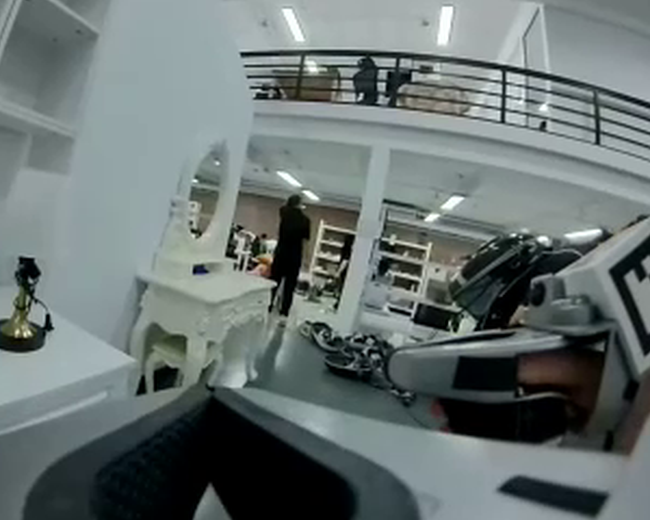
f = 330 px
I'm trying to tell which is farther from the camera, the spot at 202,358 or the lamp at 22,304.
The spot at 202,358.
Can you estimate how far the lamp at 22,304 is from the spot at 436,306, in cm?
Roughly 475 cm.
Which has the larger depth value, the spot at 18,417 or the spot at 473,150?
The spot at 473,150.
